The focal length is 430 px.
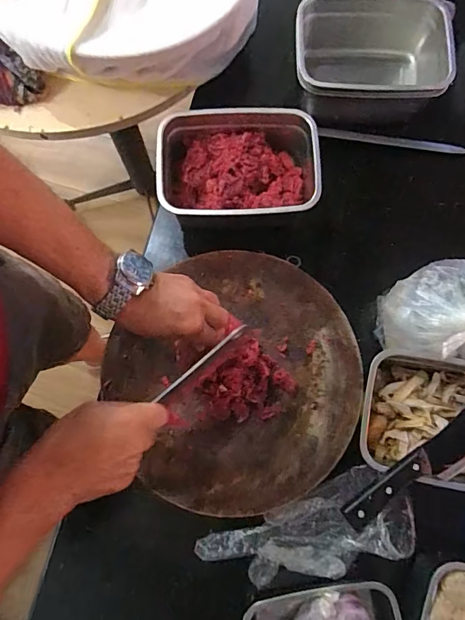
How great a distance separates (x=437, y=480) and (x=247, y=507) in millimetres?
225

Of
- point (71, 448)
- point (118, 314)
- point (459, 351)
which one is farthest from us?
point (459, 351)

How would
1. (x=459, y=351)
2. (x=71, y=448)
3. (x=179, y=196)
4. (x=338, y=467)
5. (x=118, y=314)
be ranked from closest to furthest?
(x=71, y=448) → (x=118, y=314) → (x=459, y=351) → (x=338, y=467) → (x=179, y=196)

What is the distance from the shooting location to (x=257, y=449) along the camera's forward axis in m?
0.546

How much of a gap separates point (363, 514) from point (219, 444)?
191 millimetres

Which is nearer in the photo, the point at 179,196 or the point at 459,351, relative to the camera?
the point at 459,351

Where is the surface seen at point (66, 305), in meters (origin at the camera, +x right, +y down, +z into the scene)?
(-0.258, -0.006, 0.682)

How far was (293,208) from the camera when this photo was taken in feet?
1.815

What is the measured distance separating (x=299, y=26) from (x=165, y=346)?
467mm

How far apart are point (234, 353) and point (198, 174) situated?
0.869ft

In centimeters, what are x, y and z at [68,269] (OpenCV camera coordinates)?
(-15.5, -3.8, 41.8)

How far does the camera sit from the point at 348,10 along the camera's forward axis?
623mm

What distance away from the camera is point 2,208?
0.373 metres

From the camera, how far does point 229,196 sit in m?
0.602

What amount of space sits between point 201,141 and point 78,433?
429mm

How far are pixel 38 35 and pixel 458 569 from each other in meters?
0.774

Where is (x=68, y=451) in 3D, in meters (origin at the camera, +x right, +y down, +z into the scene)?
(-0.141, 0.122, 0.372)

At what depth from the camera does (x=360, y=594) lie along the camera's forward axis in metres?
0.503

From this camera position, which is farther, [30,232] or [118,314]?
[118,314]

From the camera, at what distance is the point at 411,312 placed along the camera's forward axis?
525 millimetres

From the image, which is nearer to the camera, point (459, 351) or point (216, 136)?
point (459, 351)

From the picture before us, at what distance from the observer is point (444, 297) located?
0.528m

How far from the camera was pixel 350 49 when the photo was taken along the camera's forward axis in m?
0.668
